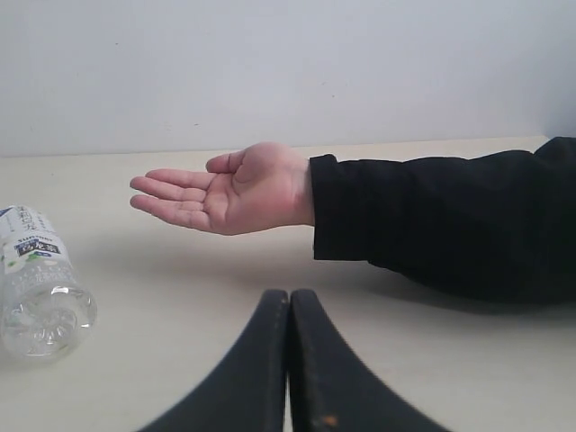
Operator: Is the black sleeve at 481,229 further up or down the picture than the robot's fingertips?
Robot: Up
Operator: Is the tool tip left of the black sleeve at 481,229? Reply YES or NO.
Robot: YES
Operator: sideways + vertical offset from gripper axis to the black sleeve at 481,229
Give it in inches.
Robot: Right 5.6 inches / down 2.4 inches
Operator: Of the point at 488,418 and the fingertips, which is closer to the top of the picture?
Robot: The fingertips
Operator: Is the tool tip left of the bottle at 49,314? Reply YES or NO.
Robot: NO
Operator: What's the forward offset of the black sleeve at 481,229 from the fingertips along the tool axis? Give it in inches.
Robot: About 7.7 inches
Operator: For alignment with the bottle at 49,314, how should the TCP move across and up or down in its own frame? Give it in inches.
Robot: Left 7.0 inches / down 4.9 inches
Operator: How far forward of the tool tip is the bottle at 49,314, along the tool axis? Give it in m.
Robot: About 0.186 meters
